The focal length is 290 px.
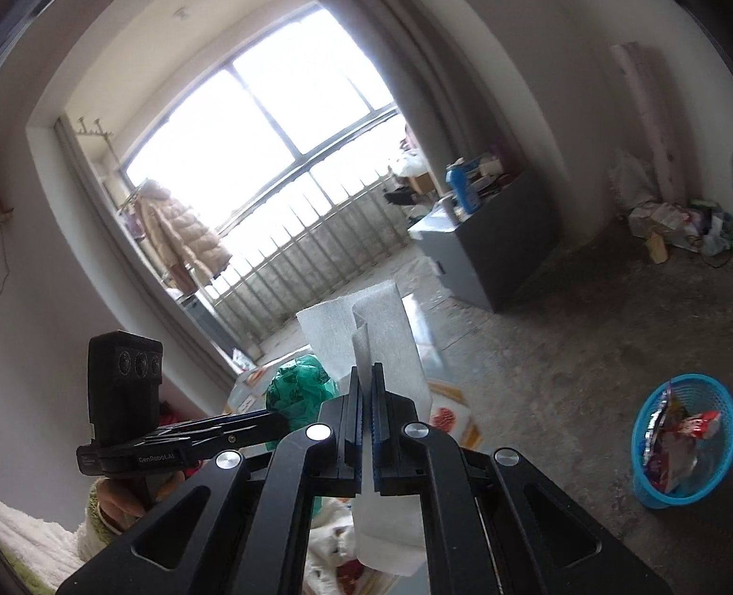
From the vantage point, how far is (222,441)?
0.133 m

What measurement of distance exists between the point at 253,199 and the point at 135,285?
4.714 feet

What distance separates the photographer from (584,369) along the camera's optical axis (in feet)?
2.215

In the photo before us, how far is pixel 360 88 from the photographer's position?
85.57 inches

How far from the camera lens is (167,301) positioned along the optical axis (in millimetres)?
1374

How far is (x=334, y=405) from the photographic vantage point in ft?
0.316

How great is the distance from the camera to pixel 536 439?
62.1 cm

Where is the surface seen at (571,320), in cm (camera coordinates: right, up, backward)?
(72.3, -7.5, -84.7)

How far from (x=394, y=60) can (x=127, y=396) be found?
153.5 centimetres

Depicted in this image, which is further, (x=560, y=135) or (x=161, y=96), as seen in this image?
(x=161, y=96)

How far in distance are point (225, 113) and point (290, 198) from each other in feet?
3.644

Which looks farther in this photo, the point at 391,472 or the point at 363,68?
the point at 363,68

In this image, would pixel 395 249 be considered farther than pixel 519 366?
Yes

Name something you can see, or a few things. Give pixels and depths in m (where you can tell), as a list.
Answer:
- window [272, 125]
- grey cabinet [490, 238]: 1.064 m

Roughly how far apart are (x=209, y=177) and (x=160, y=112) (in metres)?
0.991

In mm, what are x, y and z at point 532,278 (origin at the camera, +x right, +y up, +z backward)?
(745, 89, -1165)

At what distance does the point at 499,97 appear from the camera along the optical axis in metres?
1.038

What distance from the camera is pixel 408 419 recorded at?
0.089 m
